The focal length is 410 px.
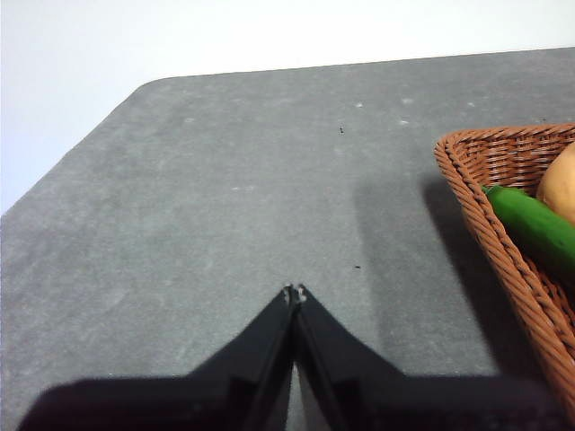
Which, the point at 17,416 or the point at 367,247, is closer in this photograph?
the point at 17,416

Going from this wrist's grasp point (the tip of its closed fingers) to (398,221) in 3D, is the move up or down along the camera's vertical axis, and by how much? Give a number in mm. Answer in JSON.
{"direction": "up", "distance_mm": 23}

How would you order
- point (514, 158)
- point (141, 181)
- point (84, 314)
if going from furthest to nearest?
1. point (141, 181)
2. point (514, 158)
3. point (84, 314)

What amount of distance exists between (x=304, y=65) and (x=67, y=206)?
476 millimetres

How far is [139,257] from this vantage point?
0.335m

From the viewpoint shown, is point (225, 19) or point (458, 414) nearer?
point (458, 414)

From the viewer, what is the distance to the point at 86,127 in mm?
779

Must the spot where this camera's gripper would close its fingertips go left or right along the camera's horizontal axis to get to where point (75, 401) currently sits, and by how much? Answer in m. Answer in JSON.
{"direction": "left", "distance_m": 0.028}

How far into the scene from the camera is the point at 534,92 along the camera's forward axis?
21.69 inches

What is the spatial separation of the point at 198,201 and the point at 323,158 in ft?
0.475

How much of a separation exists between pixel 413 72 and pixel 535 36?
232 mm

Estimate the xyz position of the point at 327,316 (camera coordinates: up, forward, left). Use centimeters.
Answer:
(-2.6, 10.6, -0.9)

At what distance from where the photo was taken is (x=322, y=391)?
0.082 meters

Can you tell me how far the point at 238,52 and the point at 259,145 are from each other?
12.00 inches

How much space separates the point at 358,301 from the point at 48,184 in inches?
14.62

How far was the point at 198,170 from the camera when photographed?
0.450 metres

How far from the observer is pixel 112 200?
411 mm

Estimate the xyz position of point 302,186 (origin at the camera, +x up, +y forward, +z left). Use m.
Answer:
(0.030, 0.405, -0.008)

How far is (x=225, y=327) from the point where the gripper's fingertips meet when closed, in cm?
15.1

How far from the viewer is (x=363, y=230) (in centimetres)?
34.1

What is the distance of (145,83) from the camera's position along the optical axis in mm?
745

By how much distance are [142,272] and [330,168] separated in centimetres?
21.3

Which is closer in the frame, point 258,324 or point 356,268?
point 258,324

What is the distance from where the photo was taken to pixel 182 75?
0.750 metres

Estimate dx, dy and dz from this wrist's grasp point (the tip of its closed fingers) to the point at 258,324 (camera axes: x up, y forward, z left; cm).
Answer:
(0.0, -3.1, 0.9)

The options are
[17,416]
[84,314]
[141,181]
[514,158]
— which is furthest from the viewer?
[141,181]

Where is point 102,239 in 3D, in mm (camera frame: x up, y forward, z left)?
(-20, 360, 168)
